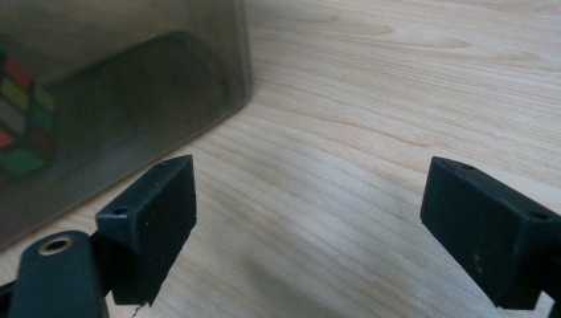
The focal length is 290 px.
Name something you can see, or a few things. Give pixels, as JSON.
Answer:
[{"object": "multicoloured puzzle cube", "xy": [23, 119]}]

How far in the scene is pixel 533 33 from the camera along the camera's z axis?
7.23 inches

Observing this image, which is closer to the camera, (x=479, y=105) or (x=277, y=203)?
(x=277, y=203)

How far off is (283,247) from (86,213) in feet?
0.327

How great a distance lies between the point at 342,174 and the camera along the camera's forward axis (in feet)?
0.452

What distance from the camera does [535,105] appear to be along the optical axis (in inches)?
5.88

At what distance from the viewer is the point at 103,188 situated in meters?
0.144

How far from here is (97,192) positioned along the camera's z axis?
14.4cm

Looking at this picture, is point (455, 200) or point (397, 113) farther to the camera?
point (397, 113)

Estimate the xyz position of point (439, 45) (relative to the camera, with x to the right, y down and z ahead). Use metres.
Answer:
(0.105, -0.074, 0.187)

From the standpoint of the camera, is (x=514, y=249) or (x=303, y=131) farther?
(x=303, y=131)

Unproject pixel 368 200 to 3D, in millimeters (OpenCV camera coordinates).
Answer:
(39, 19, 128)

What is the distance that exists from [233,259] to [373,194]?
2.66 inches

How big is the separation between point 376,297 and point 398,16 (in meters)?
0.197

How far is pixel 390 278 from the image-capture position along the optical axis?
108 millimetres

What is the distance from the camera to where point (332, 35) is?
208 millimetres

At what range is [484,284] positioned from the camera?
0.070m

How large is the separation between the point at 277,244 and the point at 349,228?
0.031m
